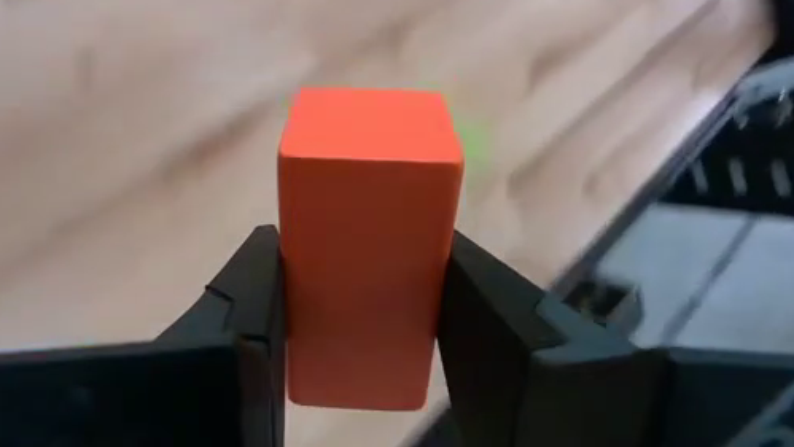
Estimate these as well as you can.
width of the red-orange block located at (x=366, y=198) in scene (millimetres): 29
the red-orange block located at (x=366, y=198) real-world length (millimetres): 64
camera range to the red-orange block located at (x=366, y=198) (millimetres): 84
